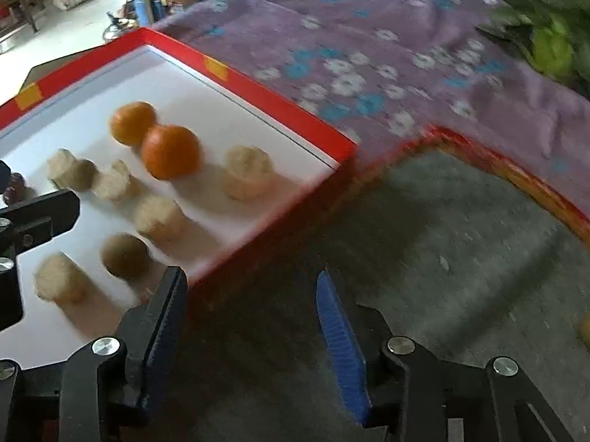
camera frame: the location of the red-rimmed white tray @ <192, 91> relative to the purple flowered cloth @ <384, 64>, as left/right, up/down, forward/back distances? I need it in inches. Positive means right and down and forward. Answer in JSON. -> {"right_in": -7, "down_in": 1, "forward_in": 0}
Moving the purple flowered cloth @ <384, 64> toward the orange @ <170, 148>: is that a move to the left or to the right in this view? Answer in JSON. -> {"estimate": "left"}
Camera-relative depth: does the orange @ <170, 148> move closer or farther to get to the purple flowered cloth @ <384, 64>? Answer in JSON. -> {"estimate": "farther"}
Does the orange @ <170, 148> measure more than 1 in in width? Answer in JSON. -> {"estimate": true}
